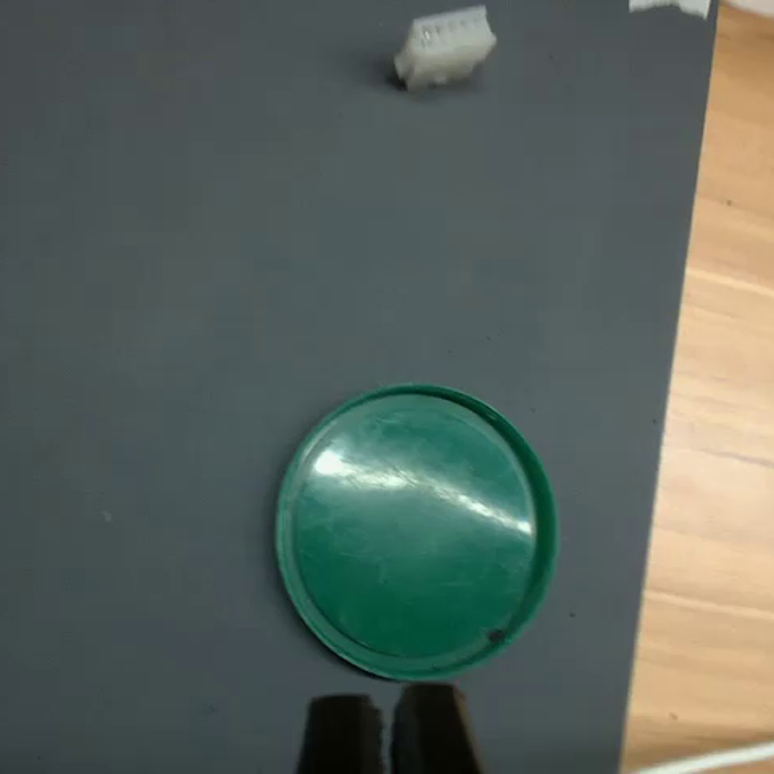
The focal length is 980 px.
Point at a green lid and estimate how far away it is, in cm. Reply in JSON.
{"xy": [415, 528], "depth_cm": 29.8}
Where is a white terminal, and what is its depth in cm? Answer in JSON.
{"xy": [445, 47], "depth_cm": 30.4}
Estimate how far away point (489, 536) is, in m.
0.302
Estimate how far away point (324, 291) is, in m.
0.307
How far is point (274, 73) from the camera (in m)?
0.316
